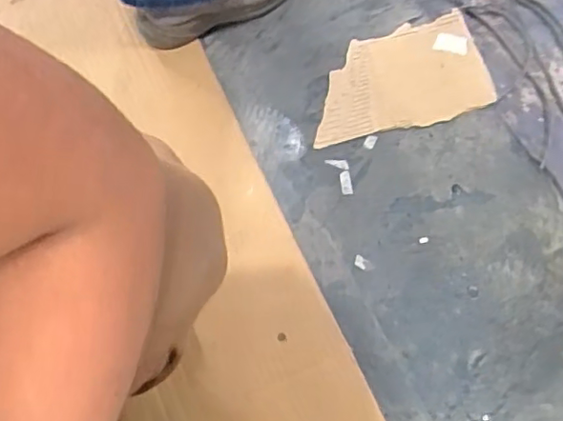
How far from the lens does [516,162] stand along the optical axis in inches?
27.54

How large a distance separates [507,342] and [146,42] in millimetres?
562

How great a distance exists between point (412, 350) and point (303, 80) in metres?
0.354

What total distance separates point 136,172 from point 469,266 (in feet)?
1.663

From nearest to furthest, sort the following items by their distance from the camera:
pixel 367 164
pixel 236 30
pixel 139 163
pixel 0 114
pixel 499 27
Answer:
pixel 0 114
pixel 139 163
pixel 367 164
pixel 236 30
pixel 499 27

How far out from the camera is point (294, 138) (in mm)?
728

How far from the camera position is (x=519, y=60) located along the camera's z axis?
1.339 metres

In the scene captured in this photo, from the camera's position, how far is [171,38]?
0.773 meters

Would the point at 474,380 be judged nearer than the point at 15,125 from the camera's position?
No

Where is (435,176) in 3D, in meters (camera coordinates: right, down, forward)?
(0.181, -0.040, 0.701)

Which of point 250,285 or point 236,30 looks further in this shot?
point 236,30

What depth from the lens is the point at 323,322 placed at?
24.91 inches

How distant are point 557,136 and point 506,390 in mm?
820

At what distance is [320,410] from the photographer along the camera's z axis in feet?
1.951

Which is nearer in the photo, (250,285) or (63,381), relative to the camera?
(63,381)

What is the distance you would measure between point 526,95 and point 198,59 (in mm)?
846

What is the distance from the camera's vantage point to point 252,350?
633 mm

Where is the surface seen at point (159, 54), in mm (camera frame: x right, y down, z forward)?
(-156, -200, 770)

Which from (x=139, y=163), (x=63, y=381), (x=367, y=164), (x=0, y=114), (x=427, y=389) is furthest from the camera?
(x=367, y=164)

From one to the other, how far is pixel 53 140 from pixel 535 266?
595 millimetres

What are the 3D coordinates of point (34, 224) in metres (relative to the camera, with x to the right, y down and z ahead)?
(-0.080, 0.004, 0.195)

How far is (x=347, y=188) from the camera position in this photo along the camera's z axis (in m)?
0.706

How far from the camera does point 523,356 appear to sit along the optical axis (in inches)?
24.74
